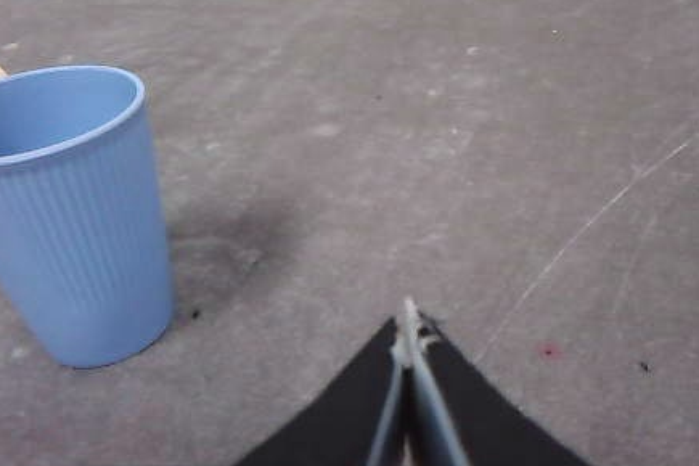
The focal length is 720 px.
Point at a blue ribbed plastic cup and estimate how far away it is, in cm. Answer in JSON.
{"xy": [37, 156], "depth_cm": 24.3}
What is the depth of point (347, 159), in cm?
44.7
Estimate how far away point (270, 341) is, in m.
0.315
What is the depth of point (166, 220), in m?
0.402
